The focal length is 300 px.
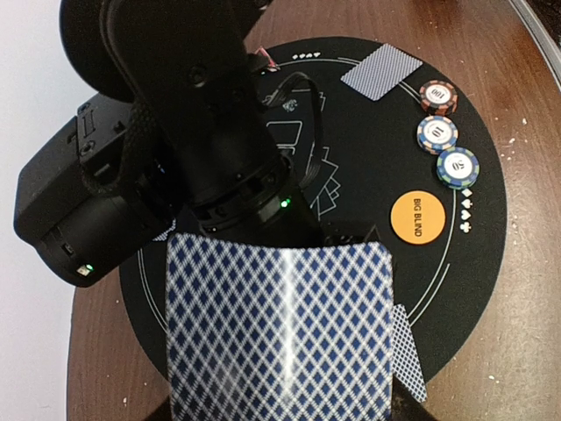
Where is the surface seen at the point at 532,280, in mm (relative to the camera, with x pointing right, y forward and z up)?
(206, 187, -51)

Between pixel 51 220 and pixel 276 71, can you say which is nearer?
pixel 51 220

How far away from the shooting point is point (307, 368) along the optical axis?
63 mm

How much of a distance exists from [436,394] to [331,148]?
25.2 centimetres

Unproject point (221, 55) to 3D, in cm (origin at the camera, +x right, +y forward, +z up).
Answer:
(-2.0, 7.8, 4.9)

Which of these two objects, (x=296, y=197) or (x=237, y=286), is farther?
(x=296, y=197)

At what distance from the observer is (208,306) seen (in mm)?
62

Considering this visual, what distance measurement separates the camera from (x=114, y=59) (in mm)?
62

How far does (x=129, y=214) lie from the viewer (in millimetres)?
113

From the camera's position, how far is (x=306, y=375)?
0.06 metres

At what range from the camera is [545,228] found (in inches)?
7.62

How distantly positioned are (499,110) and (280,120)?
9.89 inches

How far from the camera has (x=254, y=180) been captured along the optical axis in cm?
13.1

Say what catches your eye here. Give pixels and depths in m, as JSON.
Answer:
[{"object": "orange BIG BLIND button", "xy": [416, 216], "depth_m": 0.242}, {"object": "blue-patterned playing card", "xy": [280, 333], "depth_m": 0.064}]

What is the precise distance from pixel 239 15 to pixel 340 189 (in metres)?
0.22

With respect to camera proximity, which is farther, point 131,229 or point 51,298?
point 51,298

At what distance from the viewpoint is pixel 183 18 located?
0.06m

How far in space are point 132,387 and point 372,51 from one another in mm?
527
